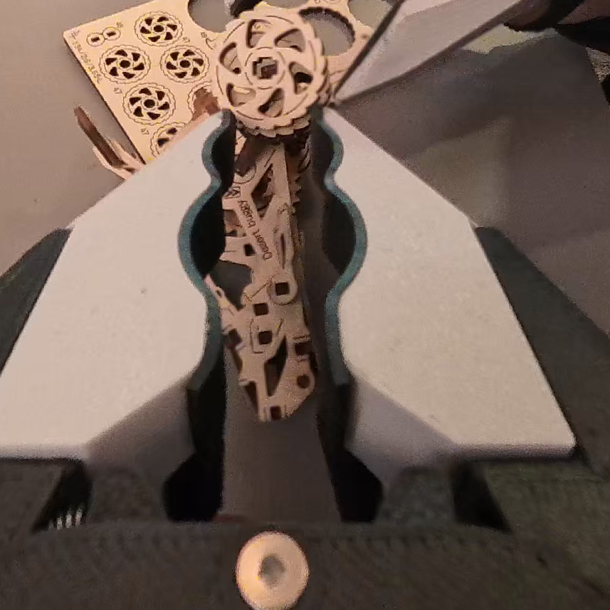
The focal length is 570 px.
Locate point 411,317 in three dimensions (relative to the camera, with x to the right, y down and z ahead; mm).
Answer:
(14, 1, 81)

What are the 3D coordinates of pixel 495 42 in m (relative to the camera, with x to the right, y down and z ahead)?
(0.099, -0.136, 0.281)

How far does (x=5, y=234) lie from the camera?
205mm

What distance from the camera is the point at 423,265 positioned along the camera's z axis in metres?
0.089

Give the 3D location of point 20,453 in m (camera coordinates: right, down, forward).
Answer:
(-0.031, 0.015, 0.066)

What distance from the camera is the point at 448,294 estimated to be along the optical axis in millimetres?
85

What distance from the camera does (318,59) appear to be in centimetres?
13.9

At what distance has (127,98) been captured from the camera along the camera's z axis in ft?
0.749

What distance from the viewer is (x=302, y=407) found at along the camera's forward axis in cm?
20.7

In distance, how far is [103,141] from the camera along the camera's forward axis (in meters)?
0.210

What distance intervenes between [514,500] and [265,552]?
0.085 feet

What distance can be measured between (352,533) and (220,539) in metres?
0.012

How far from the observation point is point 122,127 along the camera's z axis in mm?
226

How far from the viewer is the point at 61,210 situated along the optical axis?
0.693ft
